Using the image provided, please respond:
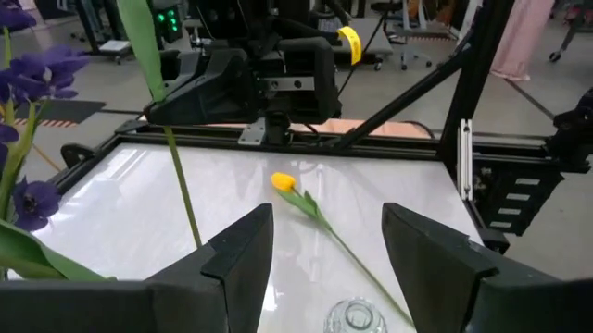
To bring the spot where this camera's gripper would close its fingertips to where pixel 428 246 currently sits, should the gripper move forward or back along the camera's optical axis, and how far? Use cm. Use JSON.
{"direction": "back", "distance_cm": 3.6}

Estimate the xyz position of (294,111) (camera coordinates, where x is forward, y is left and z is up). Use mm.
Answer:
(247, 4, 48)

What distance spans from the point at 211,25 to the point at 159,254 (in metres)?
0.345

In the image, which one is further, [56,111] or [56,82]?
[56,111]

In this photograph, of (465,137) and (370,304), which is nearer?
(370,304)

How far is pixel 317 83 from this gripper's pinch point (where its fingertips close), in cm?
13.3

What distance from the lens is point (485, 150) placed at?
65.3 cm

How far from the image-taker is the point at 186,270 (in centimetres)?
6.3

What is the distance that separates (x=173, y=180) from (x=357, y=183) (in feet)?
1.166

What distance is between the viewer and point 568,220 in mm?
1655

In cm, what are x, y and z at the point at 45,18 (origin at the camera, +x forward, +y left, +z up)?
(470.8, 400.5, 240.1)

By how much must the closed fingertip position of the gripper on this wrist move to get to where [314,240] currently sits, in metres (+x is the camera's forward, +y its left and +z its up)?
(0.356, -0.014, -0.092)

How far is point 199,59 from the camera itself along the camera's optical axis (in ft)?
0.787

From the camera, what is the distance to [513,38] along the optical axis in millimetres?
3174

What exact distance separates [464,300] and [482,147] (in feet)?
2.305

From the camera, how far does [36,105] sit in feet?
0.460

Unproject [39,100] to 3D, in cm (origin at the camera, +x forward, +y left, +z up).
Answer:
(13.8, 12.1, 3.2)

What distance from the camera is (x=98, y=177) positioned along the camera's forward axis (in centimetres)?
58.9

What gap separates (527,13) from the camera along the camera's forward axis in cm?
301.0

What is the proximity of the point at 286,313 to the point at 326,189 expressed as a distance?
9.71 inches

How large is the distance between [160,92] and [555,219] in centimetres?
213.3

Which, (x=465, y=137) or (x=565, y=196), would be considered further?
(x=565, y=196)

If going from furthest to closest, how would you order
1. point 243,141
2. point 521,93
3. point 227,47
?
point 521,93 → point 243,141 → point 227,47

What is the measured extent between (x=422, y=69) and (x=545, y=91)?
50.30 inches

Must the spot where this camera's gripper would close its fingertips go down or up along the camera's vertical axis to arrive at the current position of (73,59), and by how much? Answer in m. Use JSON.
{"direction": "up", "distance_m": 0.077}

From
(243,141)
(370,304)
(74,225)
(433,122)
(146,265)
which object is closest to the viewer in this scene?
(370,304)

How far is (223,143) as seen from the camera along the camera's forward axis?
0.668 metres
